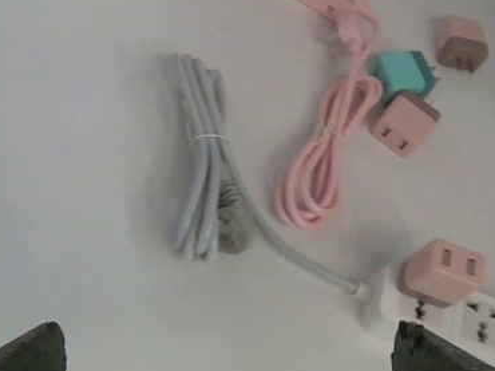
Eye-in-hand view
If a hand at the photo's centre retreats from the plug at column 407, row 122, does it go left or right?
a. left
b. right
a. left
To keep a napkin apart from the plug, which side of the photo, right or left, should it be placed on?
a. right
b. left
b. left
